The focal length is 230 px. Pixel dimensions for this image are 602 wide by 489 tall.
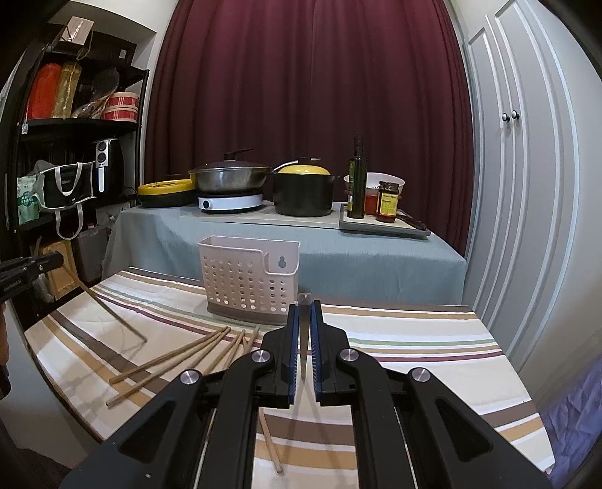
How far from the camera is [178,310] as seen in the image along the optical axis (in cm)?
43.1

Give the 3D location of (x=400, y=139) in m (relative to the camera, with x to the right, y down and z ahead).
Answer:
(0.456, -0.538, 0.923)

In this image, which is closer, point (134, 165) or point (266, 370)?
point (266, 370)

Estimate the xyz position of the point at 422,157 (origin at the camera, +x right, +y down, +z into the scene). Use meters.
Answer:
(0.561, -0.456, 0.923)

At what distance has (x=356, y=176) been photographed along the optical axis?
0.691 meters

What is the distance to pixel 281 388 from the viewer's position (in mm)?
62

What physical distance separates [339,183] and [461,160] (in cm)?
58.7

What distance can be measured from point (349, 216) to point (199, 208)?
587 mm

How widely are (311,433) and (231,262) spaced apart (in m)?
0.300

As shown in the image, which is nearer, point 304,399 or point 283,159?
point 304,399

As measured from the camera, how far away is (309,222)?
0.714 m

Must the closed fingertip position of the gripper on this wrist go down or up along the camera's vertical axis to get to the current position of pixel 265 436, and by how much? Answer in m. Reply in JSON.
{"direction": "down", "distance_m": 0.170}

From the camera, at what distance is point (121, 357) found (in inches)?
10.54

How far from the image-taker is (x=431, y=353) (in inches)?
12.96

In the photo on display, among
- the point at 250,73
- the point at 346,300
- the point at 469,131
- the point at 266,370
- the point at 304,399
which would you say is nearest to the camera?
the point at 266,370

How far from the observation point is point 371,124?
0.943 m

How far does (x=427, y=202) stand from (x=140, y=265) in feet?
4.216

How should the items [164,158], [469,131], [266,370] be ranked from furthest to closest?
[164,158] > [469,131] > [266,370]

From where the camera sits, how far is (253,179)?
772 millimetres

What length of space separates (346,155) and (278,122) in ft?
1.256

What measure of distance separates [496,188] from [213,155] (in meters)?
1.393

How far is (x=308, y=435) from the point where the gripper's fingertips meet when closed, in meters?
0.187

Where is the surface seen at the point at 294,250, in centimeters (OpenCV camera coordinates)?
(-1.7, -0.7, 42.6)

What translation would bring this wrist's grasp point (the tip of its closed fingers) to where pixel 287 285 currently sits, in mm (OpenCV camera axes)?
(-30, 18, 263)

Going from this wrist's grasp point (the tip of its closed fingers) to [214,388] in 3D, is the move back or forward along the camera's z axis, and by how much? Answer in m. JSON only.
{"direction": "back", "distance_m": 0.070}

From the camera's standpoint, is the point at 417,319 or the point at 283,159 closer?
the point at 417,319

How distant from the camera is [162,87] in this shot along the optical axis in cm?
90.7
